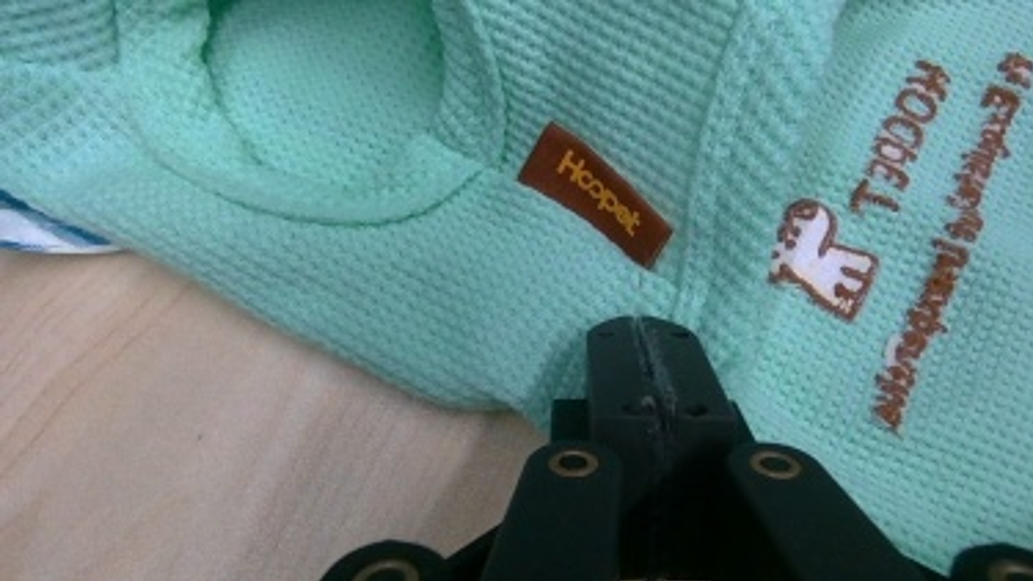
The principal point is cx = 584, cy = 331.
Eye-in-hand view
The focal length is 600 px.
How many inches is the brown label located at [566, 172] from the camera along each axis? The axes are x right, y down, z forward; give signed x, y, z.
(-0.1, -1.0, 3.9)
